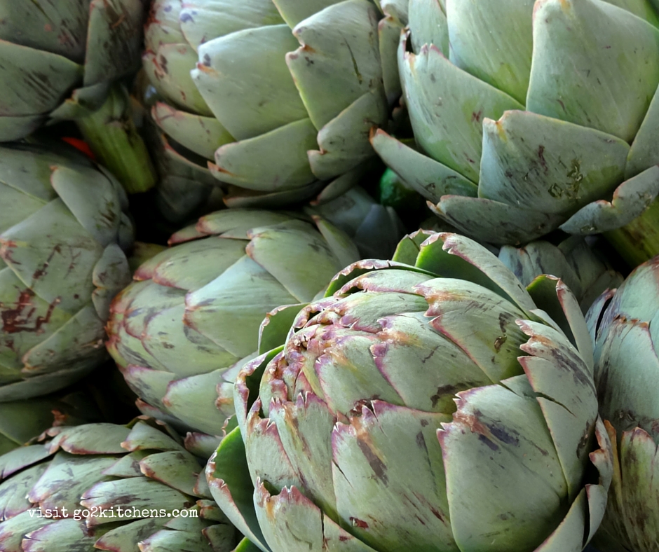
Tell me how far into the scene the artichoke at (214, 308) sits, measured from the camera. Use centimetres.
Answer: Depth: 33.2 cm.
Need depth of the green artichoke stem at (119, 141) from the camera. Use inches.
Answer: Roughly 15.1 in.
